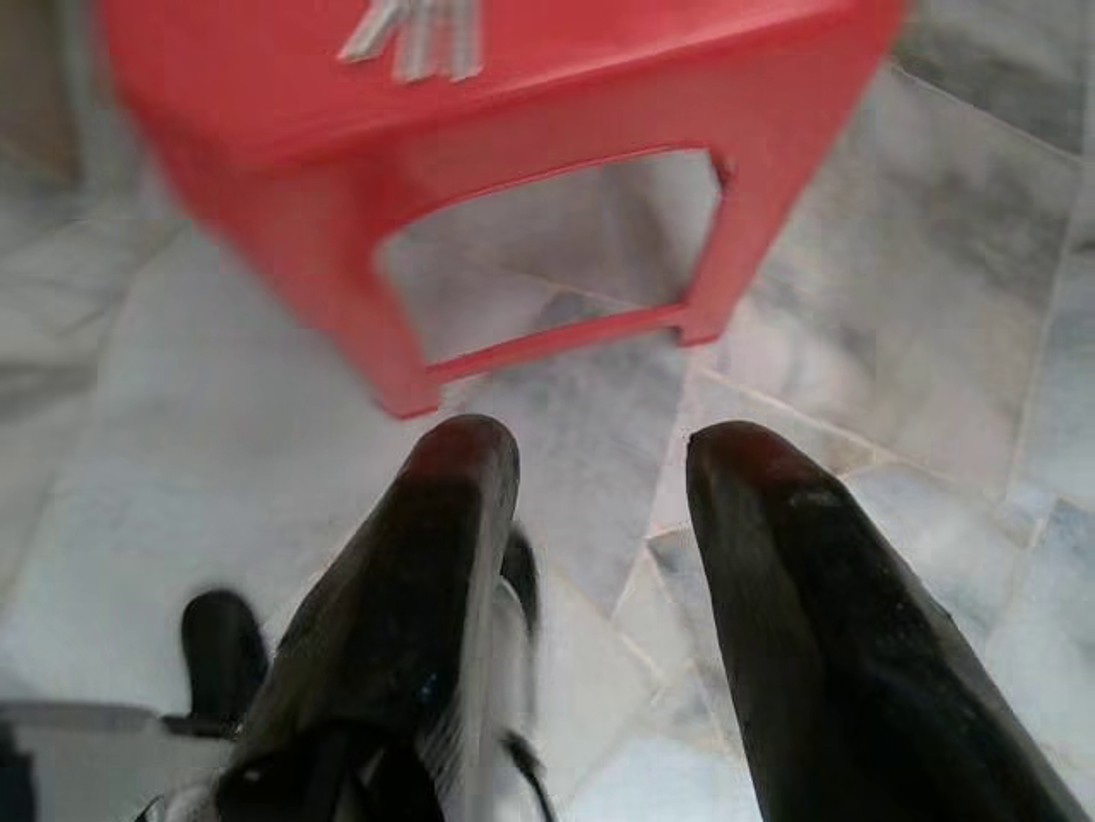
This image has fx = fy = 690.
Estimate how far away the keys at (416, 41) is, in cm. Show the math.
Actual span ~ 3.8 cm
Endpoints: (346, 41), (474, 41)
Span in pixels = 474 - 346 = 128 px
Distance = focal length * actual span / span in pixels = 690 * 3.8 / 128 = 20.5 cm
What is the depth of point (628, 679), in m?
0.610
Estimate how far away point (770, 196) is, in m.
0.324
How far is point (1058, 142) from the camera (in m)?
0.665
